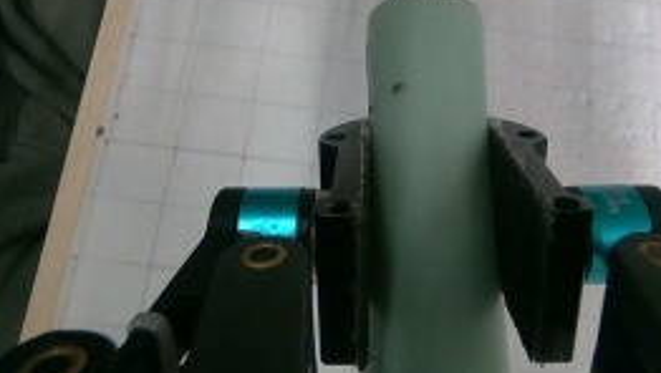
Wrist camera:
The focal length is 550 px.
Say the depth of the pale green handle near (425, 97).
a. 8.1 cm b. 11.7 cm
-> a
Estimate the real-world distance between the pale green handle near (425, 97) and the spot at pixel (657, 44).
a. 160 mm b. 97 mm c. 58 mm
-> a
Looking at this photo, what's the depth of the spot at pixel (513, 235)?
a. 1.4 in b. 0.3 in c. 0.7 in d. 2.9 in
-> d
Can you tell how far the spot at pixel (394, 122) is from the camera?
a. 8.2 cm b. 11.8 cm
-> a
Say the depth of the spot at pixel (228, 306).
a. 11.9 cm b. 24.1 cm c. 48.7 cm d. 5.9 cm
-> d
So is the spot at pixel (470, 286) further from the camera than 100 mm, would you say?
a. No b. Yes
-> a
